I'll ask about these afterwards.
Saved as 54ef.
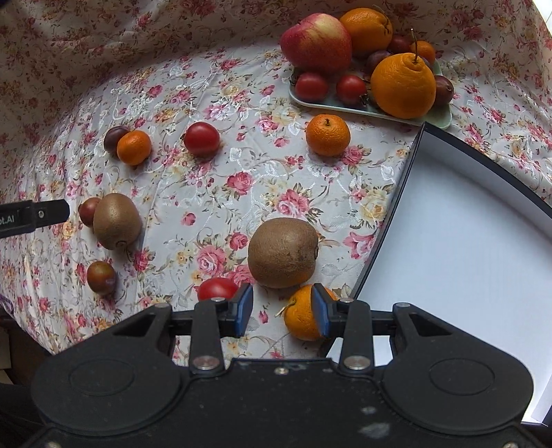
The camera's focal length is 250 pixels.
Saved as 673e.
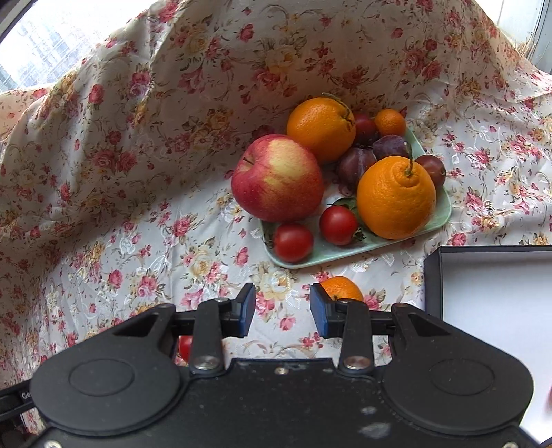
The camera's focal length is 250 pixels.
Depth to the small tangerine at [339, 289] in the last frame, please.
185 mm
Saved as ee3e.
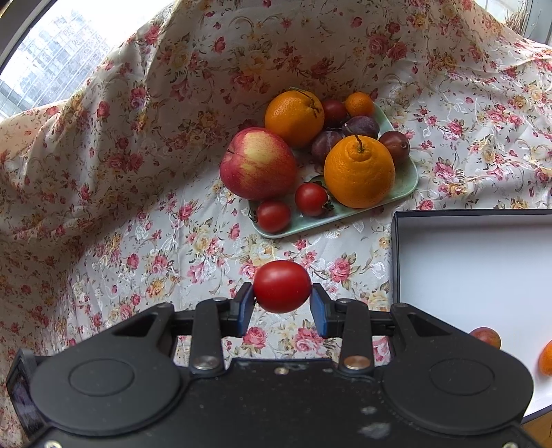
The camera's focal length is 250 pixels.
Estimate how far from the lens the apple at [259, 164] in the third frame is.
226 mm
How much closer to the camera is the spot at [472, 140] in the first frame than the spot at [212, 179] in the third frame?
114 mm
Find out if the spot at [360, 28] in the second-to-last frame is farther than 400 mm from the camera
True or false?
false
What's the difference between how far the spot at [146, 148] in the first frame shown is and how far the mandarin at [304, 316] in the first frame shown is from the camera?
75 mm
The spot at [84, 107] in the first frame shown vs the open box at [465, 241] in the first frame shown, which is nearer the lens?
the open box at [465, 241] in the first frame shown
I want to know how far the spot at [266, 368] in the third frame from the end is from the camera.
55 mm
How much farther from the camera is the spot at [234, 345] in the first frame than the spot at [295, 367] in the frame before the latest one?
149 mm
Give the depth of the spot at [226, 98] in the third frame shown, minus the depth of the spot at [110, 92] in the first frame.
-48 mm
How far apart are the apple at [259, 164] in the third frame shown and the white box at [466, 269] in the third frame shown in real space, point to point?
224 mm
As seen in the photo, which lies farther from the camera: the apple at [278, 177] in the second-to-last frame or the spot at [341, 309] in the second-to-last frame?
the apple at [278, 177] in the second-to-last frame
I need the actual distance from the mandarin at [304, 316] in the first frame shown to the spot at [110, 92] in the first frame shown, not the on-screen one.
435 mm
